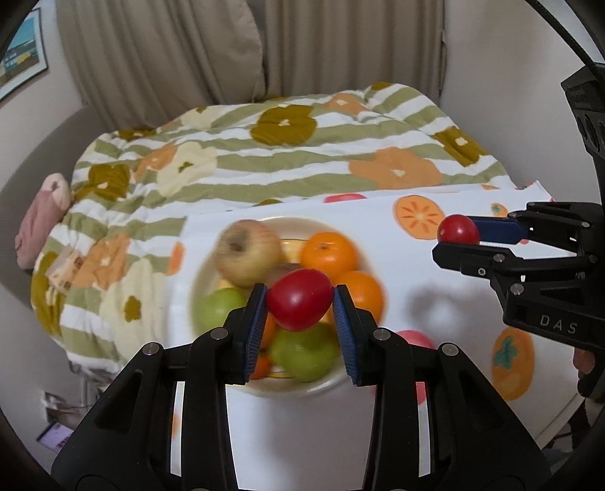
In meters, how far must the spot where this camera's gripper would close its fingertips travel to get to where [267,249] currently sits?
0.087

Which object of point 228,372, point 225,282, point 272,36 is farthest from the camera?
point 272,36

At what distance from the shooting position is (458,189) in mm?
335

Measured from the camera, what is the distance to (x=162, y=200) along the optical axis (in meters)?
0.670

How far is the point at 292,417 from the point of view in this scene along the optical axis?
0.163 meters

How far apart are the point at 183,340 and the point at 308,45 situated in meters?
1.254

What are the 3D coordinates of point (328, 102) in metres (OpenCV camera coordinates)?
(0.125, -0.581, 0.936)

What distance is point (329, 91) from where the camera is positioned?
1.114 m

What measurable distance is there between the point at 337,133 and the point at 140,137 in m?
1.048

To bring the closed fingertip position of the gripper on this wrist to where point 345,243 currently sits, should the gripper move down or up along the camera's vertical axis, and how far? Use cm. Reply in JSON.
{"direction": "up", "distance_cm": 2.3}

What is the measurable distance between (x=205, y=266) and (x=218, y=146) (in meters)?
0.666

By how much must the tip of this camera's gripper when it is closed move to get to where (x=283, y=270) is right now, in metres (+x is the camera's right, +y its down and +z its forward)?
(-0.014, -0.002, 0.060)

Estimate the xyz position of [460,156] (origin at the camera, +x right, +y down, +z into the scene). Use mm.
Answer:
(568, -264, 656)

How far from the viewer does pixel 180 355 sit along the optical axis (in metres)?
0.067

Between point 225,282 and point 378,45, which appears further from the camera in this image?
point 378,45

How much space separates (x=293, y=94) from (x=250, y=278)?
1.173 metres

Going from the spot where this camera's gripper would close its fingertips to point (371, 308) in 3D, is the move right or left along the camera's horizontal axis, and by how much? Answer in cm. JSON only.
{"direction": "right", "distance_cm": 5.3}

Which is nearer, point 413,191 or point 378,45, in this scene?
point 413,191

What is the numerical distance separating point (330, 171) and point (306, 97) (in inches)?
26.11

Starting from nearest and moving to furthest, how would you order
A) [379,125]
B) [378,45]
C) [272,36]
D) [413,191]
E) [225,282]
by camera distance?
[225,282] → [413,191] → [379,125] → [272,36] → [378,45]

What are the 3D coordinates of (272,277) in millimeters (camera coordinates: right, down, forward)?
(-24, 39, 189)

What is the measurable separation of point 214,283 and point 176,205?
1.667 ft

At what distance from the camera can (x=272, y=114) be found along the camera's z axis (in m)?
0.853

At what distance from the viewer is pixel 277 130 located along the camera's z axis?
2.625 feet

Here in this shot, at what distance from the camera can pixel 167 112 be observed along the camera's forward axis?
1.075m

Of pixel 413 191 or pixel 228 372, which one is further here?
pixel 413 191

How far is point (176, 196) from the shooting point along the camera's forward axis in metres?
0.667
